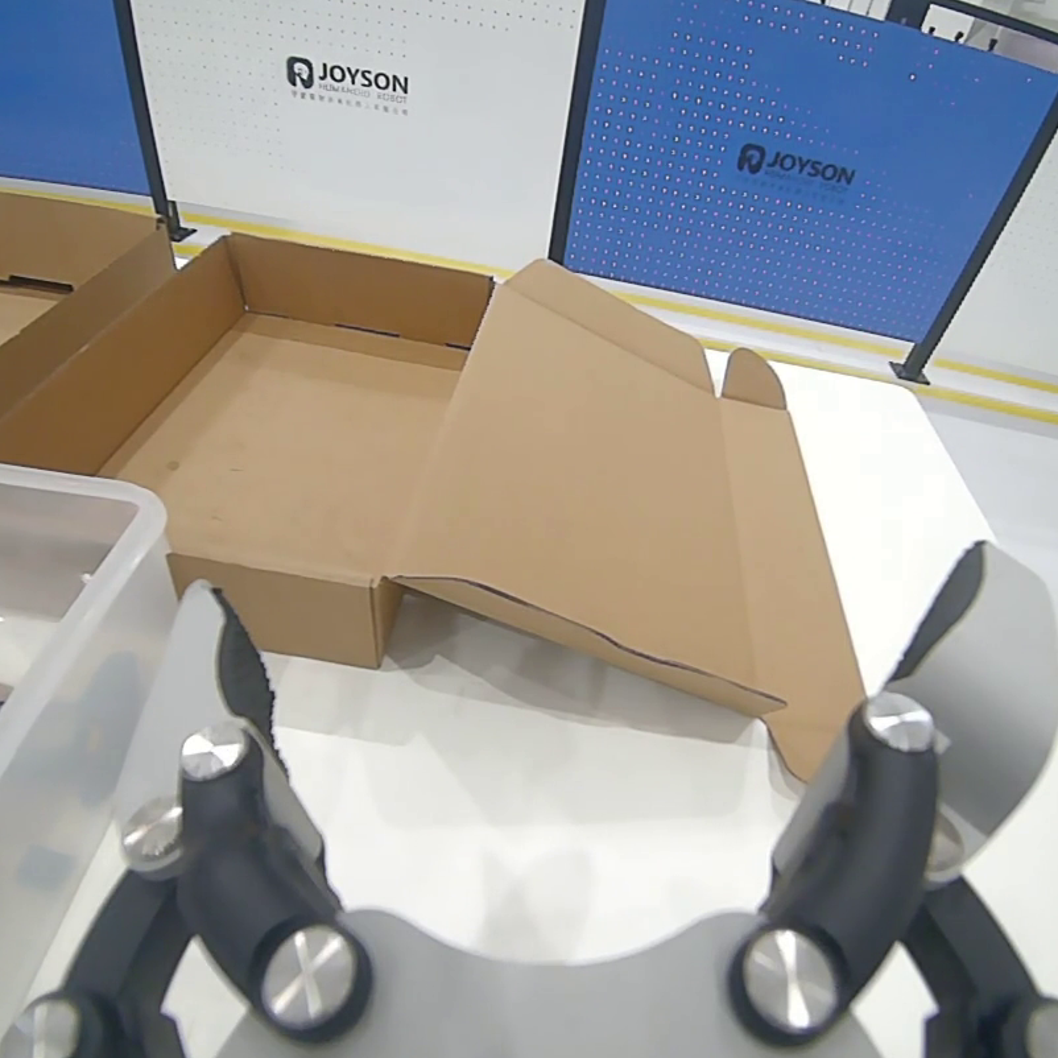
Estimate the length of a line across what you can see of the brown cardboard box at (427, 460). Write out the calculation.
True size ≈ 48.1 cm
Endpoints: (57, 372), (827, 556)
Apparent size = √((827 - 57)² + (556 - 372)²) = 792 px
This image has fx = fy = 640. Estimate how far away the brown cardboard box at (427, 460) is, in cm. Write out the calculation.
Distance = focal length × true size / apparent size = 640 × 48.1 / 792 = 38.9 cm
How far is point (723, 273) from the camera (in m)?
2.366
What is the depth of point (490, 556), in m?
0.294
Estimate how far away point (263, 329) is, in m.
0.507
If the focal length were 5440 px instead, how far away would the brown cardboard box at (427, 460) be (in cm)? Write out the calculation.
Distance = focal length × true size / apparent size = 5440 × 48.1 / 792 = 330.4 cm
